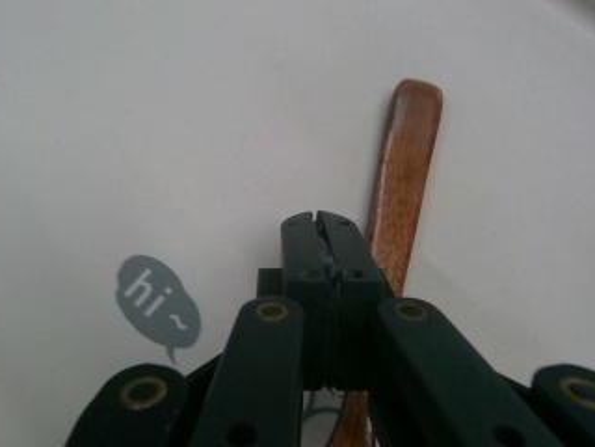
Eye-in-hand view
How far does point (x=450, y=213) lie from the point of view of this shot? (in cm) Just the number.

12.7

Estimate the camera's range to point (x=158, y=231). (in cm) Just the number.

12.5

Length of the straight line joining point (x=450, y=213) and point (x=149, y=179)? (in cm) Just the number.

9.7

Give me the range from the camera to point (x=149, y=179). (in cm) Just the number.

13.1

